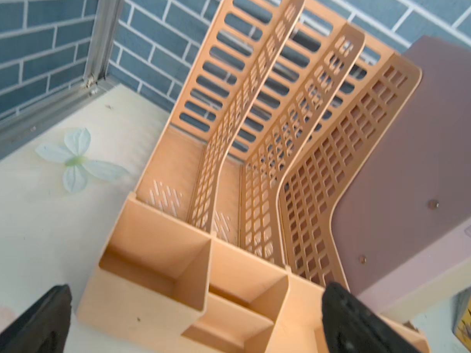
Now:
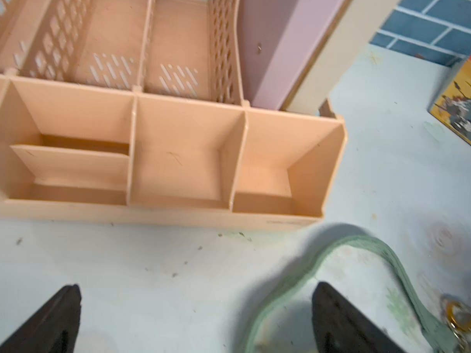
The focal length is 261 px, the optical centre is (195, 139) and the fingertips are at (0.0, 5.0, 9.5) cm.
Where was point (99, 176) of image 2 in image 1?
[233, 330]
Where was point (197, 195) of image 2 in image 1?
out of view
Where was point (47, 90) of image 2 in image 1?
[232, 253]
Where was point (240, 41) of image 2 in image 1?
[337, 244]
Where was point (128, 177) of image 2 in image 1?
[272, 343]
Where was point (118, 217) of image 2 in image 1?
out of view
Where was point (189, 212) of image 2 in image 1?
out of view
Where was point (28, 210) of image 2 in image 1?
[179, 350]
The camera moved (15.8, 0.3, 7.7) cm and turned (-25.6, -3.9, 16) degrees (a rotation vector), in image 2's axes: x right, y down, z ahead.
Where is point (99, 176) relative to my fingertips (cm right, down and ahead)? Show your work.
Match in image 1: (233, 330)
Lens distortion: small
Without the rotation = (233, 330) rotated by (25.6, 3.9, -16) degrees = (272, 174)
Parallax in x = 272 − 99 = 173 px
Pixels from centre = 272 − 195 = 77 px
Depth = (focal length × move right − pixels from centre × move ahead) ÷ parallax = (261 × 15.8 − 77 × 7.7) ÷ 173 = (4123.8 − 592.9) ÷ 173 = 3530.9 ÷ 173 = 20.4 cm
Right of the camera ≈ -7.5 cm
Down from the camera ≈ 2.6 cm
Offset = (right, down, depth) − fingertips = (-7.5, 2.6, 20.4) − (0.0, 5.0, 9.5) = (-7.5, -2.4, 10.9) cm
If I closed now, would that point be between the fingertips? no
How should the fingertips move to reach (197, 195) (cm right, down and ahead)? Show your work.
Match in image 1: out of view, so can't triangulate
Estimated depth ≈ 21.9 cm
Right of the camera ≈ 0.1 cm
Down from the camera ≈ 4.3 cm
Offset = (right, down, depth) − fingertips = (0.1, 4.3, 21.9) − (0.0, 5.0, 9.5) = (0.1, -0.7, 12.4) cm
If I closed now, would that point be between the fingertips? no
